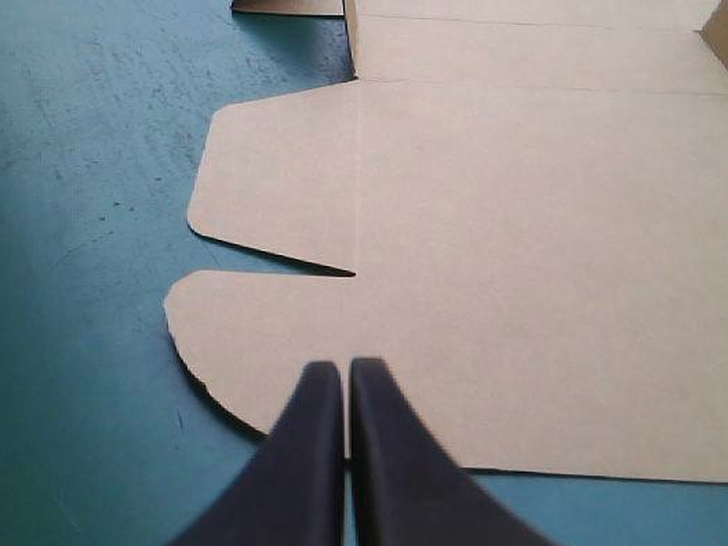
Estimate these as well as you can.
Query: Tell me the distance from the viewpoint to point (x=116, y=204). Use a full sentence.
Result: From where the picture was taken, point (x=116, y=204) is about 15.6 in away.
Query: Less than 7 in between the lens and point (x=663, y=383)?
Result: nope
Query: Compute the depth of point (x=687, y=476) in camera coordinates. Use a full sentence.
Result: Point (x=687, y=476) lies at roughly 12.1 in from the camera.
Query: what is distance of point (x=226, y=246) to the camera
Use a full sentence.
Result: The estimated depth of point (x=226, y=246) from the camera is 14.9 in.
